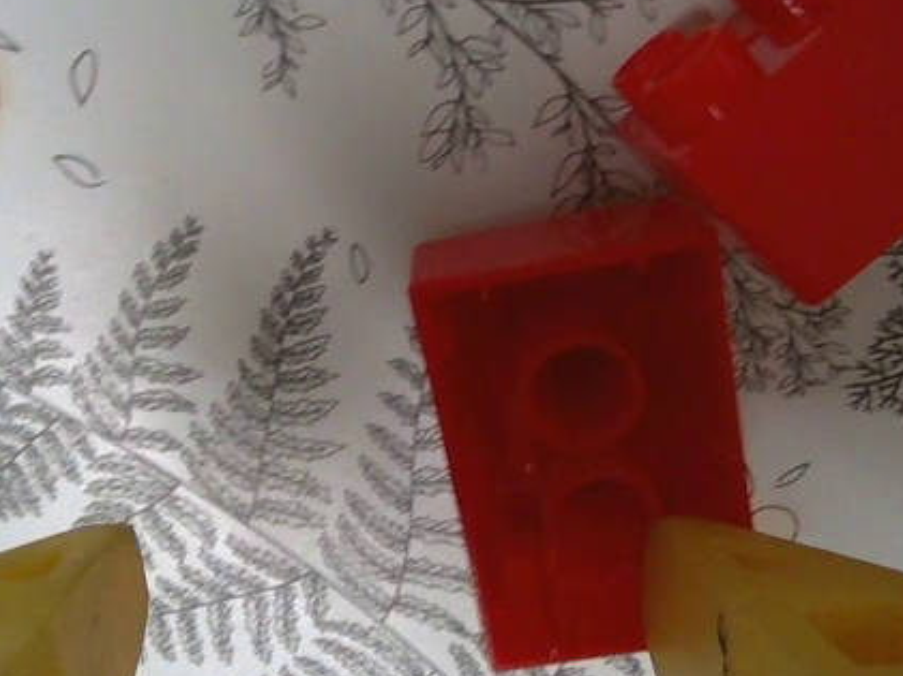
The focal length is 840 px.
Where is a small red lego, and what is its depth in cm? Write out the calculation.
Position in the image: (573, 331)
Edges: (449, 460), (736, 408)
Size in pixels = sqrt((736 - 449)**2 + (460 - 408)**2) = 292 px
Actual size ~ 3.2 cm
Depth = focal length * actual size / size in pixels = 840 * 3.2 / 292 = 9.2 cm
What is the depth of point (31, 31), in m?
0.107
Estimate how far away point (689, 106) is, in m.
0.073
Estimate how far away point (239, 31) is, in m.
0.105
